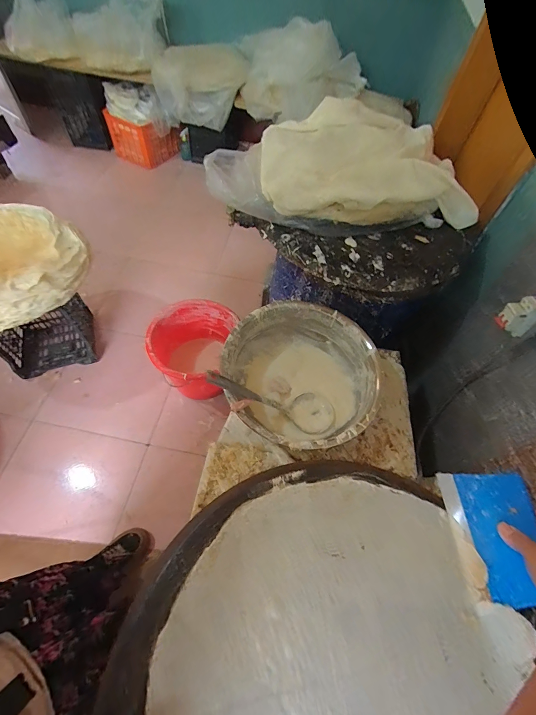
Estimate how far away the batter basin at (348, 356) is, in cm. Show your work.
Edges: (219, 369), (380, 369)
Actual size ≈ 41.1 cm
Size in the image = 380 - 219 = 161 px
Focal length ≈ 320 px
Depth = focal length · actual size / size in the image = 320 · 41.1 / 161 = 81.7 cm
